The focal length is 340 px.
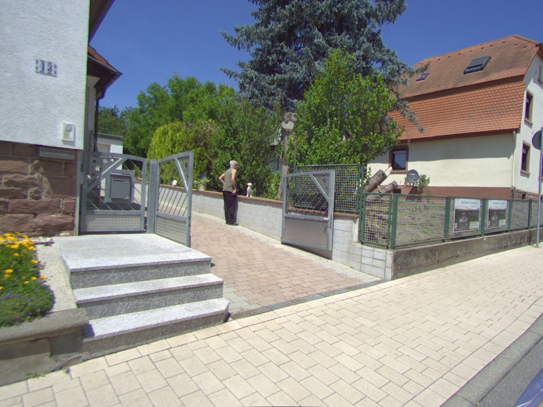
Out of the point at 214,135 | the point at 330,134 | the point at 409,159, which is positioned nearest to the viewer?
the point at 330,134

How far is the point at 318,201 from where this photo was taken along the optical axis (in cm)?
682

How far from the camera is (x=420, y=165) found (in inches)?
854

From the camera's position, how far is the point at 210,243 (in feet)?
21.4

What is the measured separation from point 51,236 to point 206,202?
5.67 m

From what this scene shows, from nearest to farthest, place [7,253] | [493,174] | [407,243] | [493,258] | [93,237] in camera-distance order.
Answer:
[7,253] → [93,237] → [407,243] → [493,258] → [493,174]

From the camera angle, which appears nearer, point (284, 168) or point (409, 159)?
point (284, 168)

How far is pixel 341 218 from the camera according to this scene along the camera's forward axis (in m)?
6.19

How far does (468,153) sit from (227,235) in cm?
1689

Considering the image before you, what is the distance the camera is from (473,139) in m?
18.4

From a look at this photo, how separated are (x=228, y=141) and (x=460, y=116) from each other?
50.7 feet

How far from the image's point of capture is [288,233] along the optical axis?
705cm

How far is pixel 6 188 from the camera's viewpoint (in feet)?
14.0

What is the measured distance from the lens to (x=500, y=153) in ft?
57.3

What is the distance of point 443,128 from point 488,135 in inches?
95.7

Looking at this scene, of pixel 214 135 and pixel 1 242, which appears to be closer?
pixel 1 242

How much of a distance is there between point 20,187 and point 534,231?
12929 millimetres

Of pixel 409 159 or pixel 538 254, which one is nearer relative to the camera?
pixel 538 254

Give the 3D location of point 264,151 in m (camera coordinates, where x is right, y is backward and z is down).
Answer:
(-0.21, -9.66, -1.44)

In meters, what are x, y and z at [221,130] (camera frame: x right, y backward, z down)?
(-1.50, -10.24, -2.14)

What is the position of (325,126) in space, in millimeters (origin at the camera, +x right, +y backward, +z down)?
(1203, -7346, -1632)

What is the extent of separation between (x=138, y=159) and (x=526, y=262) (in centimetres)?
813

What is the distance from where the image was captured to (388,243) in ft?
19.4
